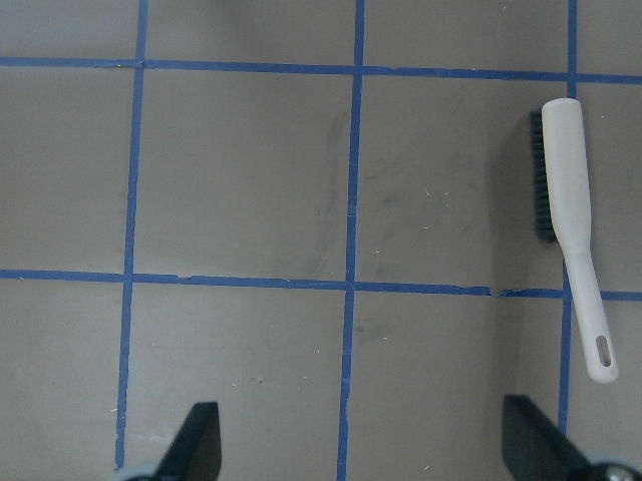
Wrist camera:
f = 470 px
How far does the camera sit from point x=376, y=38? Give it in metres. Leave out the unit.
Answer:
0.511
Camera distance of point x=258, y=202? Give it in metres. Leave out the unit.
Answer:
0.511
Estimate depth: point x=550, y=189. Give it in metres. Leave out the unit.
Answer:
0.463
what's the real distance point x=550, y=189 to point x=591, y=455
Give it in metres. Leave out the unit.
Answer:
0.296
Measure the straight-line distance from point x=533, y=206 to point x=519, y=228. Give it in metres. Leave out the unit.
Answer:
0.029
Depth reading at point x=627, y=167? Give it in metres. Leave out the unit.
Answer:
0.506
